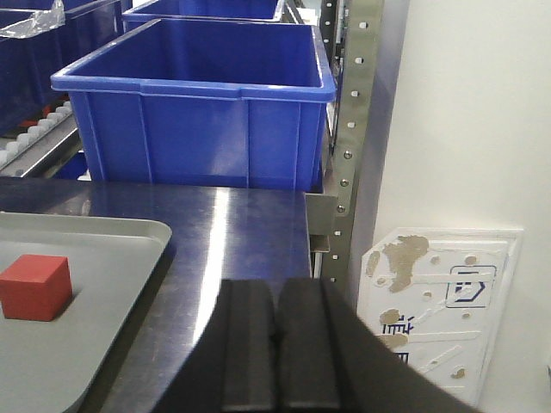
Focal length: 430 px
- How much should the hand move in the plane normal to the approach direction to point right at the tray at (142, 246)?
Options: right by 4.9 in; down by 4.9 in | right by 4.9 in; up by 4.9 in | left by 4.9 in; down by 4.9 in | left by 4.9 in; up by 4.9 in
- left by 4.9 in; down by 4.9 in
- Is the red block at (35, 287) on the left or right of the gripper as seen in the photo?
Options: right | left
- left
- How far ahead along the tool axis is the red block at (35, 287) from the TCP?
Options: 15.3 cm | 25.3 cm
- 15.3 cm
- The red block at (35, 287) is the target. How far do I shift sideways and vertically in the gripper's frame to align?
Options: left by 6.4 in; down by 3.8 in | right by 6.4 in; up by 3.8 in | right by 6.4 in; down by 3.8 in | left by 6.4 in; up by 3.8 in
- left by 6.4 in; down by 3.8 in
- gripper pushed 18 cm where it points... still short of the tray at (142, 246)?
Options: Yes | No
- Yes
